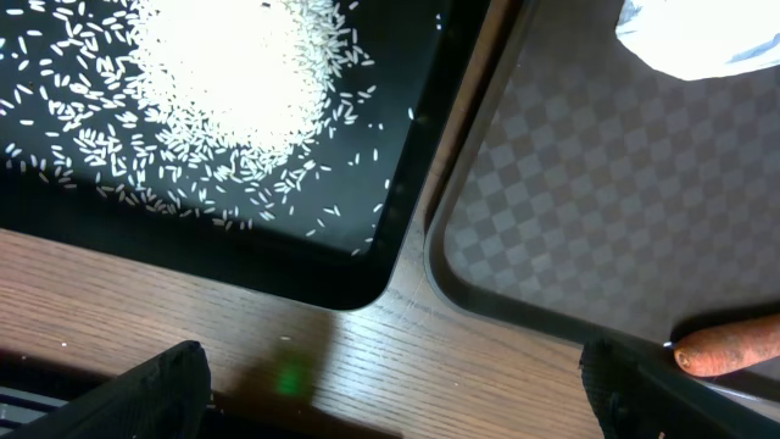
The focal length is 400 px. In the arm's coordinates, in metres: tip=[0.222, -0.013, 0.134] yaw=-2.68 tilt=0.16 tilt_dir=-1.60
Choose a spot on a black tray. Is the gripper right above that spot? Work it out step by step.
Black tray: at (285, 264)
Going straight down, the gripper lands at: (373, 201)
Gap right in the image ≈ -0.051 m
Gap up in the image ≈ -0.036 m
Image right, in the arm's axes = (cos(yaw), sin(yaw)) = (cos(-2.68), sin(-2.68)) = (-0.895, -0.445)
Image up, in the arm's axes = (-sin(yaw), cos(yaw)) = (0.445, -0.895)
Move = gap right × image right + gap up × image up = -0.051 × (-0.895, -0.445) + (-0.036) × (0.445, -0.895) = (0.030, 0.055) m
Goal = tip + move = (0.222, -0.013) + (0.030, 0.055) = (0.252, 0.042) m
Length of the move = √(0.030² + 0.055²) = 0.063 m
Lined up (within 0.02 m)? 0.063 ≥ 0.02, so no
